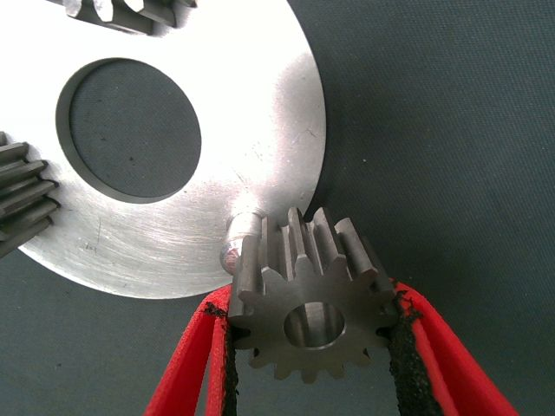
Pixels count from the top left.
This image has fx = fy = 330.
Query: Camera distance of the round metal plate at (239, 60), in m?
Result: About 0.11 meters.
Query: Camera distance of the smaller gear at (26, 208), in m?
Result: About 0.11 meters.
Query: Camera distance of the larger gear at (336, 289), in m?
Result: About 0.08 meters.
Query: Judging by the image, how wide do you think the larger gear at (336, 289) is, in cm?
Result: About 4 centimeters.
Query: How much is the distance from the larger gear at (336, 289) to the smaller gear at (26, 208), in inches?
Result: About 4 inches.
